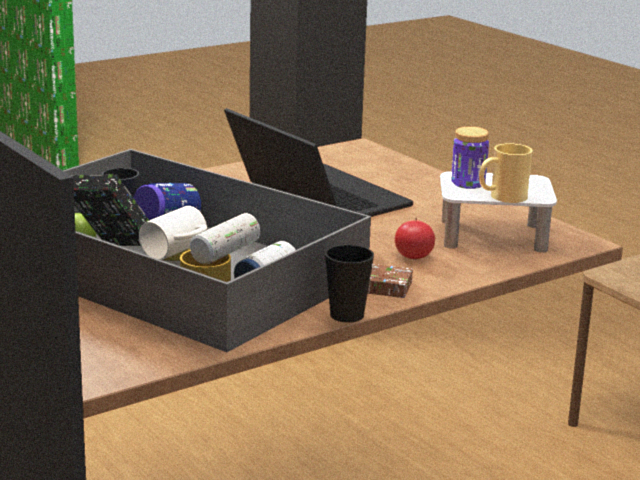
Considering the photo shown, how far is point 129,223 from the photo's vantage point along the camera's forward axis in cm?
238.4

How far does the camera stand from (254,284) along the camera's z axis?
6.920ft

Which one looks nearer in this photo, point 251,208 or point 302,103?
point 251,208

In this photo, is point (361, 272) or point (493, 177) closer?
point (361, 272)

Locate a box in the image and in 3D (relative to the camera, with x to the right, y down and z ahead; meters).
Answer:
[390,281], at (0.125, 0.074, 2.313)

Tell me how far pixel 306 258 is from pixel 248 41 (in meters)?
5.75

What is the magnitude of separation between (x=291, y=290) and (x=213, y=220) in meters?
0.44

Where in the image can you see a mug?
(171,232)

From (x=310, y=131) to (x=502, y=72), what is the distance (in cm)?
362.3

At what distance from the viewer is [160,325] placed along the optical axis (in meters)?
2.17

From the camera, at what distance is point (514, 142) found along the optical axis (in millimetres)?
6065

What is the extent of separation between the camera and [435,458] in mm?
3425

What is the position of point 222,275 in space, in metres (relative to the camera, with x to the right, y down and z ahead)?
(-0.167, 0.061, 2.232)

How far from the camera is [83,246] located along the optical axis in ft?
7.33

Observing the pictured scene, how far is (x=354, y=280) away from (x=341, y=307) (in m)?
0.06

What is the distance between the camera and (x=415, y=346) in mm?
4040

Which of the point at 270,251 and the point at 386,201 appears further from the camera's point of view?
the point at 386,201

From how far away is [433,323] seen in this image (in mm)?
4199

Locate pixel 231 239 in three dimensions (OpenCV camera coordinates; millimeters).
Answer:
(-152, -1, 2238)
